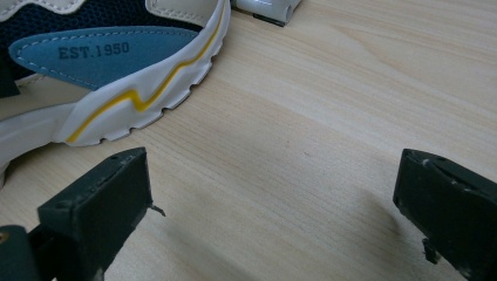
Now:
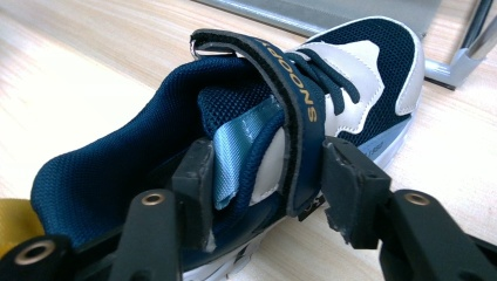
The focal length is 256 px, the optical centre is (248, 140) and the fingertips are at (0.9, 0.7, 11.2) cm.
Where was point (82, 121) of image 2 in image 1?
out of view
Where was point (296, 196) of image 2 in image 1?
out of view
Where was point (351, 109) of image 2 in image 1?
out of view
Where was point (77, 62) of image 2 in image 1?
out of view
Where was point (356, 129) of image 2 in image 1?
[65, 9]
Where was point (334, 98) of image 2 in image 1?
out of view
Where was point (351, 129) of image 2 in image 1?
[51, 6]
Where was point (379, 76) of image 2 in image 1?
out of view
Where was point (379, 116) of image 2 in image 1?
[114, 5]
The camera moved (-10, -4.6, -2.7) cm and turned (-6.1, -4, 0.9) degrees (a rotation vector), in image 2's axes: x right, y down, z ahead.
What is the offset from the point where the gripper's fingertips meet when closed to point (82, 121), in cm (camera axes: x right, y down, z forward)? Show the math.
In image 1: out of view, so can't triangulate
Estimated depth ≈ 21.9 cm
Right of the camera = (x - centre x) · depth / focal length = (82 - 248) · 21.9 / 256 = -14.2 cm
Down from the camera = (y - centre y) · depth / focal length = (121 - 140) · 21.9 / 256 = -1.6 cm
Offset = (right, down, depth) - fingertips = (-14.2, -1.6, 21.9) - (0.9, 0.7, 11.2) = (-15.1, -2.3, 10.7) cm
Is that point where the fingertips would close? no
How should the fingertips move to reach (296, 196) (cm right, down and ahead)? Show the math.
In image 1: out of view, so can't triangulate
Estimated depth ≈ 9.1 cm
Right of the camera = (x - centre x) · depth / focal length = (296 - 248) · 9.1 / 256 = 1.7 cm
Down from the camera = (y - centre y) · depth / focal length = (196 - 140) · 9.1 / 256 = 2.0 cm
Offset = (right, down, depth) - fingertips = (1.7, 2.0, 9.1) - (0.9, 0.7, 11.2) = (0.8, 1.3, -2.1) cm
Is that point where the fingertips would close? yes
